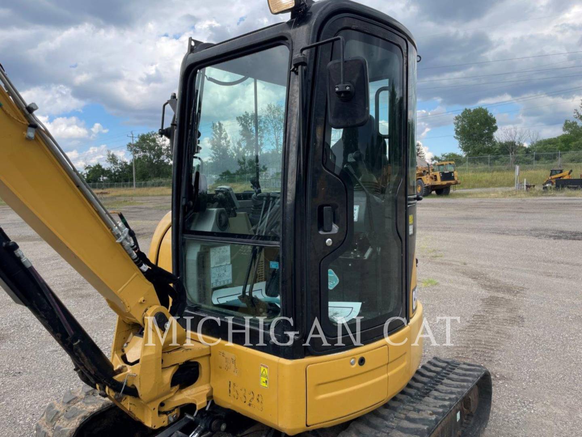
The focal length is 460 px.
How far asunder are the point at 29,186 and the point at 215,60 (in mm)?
1191

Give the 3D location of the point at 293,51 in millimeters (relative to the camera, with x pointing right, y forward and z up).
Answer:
(12, 2141, 777)

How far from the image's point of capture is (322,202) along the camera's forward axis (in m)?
2.18

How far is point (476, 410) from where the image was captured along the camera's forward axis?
3299 millimetres

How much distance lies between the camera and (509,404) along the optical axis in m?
3.87

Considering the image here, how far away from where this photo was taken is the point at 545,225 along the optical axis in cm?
1364

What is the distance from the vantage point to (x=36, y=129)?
1854 millimetres

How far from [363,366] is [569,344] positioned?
393cm

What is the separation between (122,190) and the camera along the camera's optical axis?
53.6 metres

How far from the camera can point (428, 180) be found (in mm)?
29062

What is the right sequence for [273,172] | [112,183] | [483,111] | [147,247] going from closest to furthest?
[273,172], [147,247], [112,183], [483,111]

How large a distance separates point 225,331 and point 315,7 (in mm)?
1667

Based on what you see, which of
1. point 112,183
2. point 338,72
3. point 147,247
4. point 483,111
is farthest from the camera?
point 483,111

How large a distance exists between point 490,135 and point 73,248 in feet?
251

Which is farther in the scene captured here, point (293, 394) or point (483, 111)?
point (483, 111)

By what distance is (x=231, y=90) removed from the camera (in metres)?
2.51

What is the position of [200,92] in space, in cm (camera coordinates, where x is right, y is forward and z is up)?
(-52, 264, 72)

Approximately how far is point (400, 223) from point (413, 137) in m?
0.53

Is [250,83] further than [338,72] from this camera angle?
Yes

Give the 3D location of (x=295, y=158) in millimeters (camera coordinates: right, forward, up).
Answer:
(22, 2133, 276)

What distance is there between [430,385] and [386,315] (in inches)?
31.1

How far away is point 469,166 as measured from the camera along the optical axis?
38531 mm
